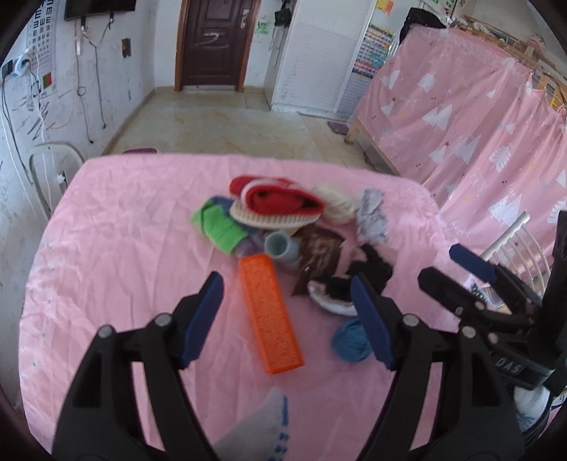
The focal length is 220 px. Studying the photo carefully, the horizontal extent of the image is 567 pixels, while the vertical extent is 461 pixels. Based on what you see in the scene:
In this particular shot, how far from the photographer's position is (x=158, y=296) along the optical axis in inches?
5.76

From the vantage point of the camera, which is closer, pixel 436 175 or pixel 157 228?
pixel 157 228

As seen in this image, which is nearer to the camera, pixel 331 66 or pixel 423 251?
pixel 423 251

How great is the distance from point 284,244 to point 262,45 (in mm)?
2780

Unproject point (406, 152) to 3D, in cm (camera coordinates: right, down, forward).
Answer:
(86.7, -51.2, 134.2)

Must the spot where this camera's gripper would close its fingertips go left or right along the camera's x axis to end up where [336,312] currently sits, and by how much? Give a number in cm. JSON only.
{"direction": "right", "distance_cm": 4.0}

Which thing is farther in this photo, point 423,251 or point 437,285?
point 423,251

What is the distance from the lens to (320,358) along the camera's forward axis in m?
0.147

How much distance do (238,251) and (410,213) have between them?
9.80 inches

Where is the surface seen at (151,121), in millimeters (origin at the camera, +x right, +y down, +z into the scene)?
(-1276, -971, 1608)

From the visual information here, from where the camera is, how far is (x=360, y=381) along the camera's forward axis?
13.5 cm

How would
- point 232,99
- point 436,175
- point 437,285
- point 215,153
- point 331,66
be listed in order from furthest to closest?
point 232,99 > point 331,66 > point 215,153 > point 436,175 > point 437,285

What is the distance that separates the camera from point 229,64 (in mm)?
2072

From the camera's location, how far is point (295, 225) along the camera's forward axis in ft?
0.531

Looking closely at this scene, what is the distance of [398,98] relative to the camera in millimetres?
1333

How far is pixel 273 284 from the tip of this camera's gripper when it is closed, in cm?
3.0

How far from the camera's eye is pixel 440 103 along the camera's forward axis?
1040 millimetres

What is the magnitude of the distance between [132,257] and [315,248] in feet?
0.525

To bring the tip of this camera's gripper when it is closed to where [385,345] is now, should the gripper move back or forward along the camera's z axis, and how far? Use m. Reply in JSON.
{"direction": "back", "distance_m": 0.066}

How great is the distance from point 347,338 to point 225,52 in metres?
2.886

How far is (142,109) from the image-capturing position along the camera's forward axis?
1720 millimetres

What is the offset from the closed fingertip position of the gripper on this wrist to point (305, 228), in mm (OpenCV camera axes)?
(15, -31, 36)

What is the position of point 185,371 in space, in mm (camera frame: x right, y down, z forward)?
(-71, 104, 116)

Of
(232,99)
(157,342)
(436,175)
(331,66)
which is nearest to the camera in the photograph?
(157,342)

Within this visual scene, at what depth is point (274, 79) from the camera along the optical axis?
196.9cm

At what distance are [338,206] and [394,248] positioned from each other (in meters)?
0.095

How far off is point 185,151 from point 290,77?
1.336 meters
